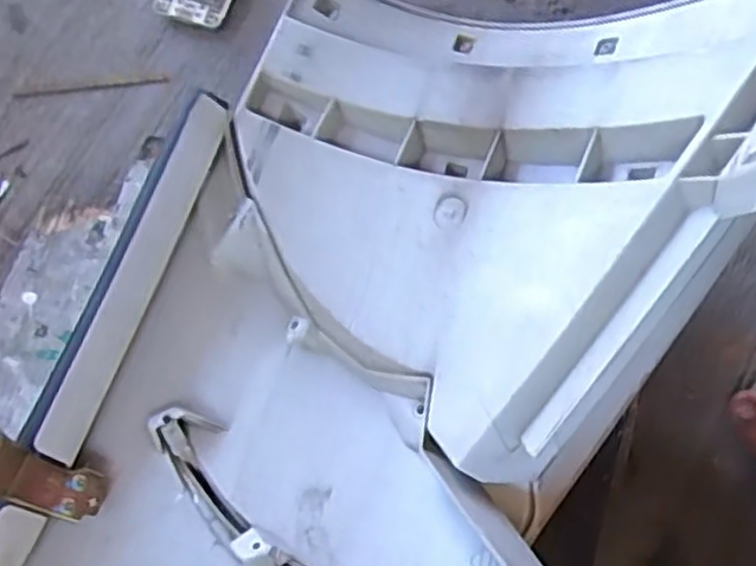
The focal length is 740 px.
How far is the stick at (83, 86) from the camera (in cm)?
64.2
